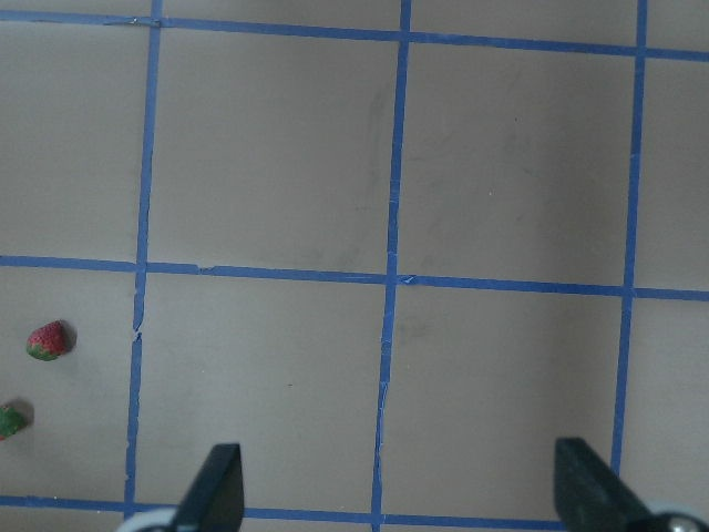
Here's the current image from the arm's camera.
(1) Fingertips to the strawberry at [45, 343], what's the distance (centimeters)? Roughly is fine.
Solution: Around 43 centimetres.
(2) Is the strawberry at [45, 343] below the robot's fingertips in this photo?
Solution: No.
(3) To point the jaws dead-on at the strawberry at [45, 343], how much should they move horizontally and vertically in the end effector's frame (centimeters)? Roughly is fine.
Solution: Left by 30 centimetres, down by 4 centimetres.
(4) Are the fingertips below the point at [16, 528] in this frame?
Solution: No.
